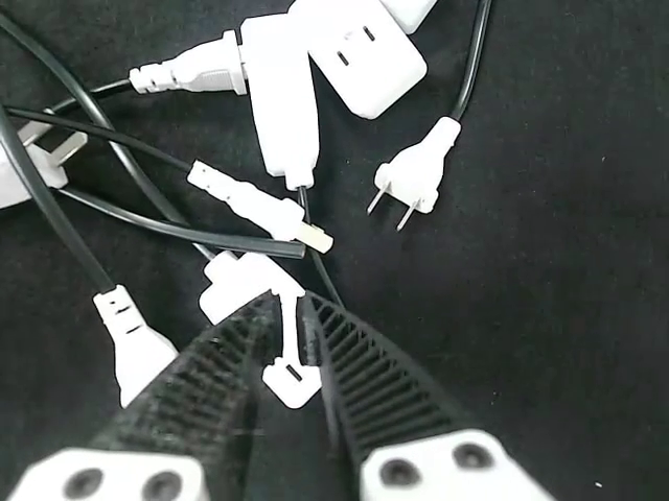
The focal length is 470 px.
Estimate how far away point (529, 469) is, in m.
0.18
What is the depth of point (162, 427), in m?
0.08
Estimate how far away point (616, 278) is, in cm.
19.2
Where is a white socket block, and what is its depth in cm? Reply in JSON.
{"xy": [361, 47], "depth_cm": 16.8}
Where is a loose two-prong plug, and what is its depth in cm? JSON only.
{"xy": [418, 181], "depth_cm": 17.4}
